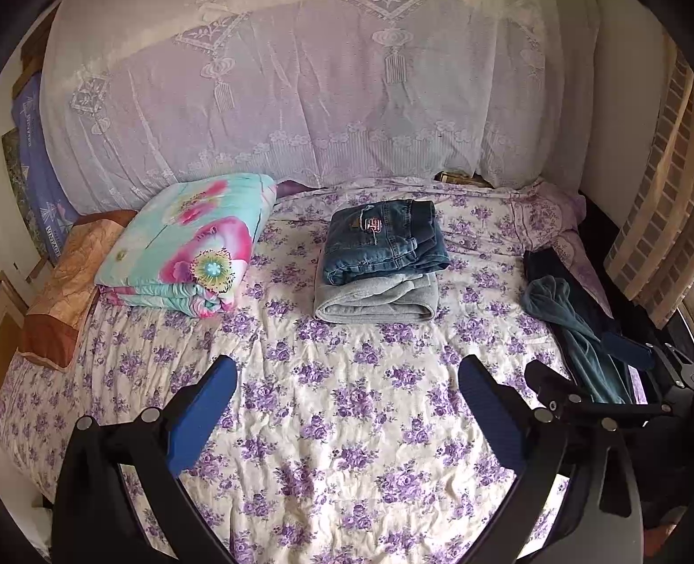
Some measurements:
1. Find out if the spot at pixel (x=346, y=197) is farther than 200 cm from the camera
No.
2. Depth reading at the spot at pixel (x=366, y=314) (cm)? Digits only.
51.9
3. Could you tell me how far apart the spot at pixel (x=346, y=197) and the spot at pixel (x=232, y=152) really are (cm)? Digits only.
36.5
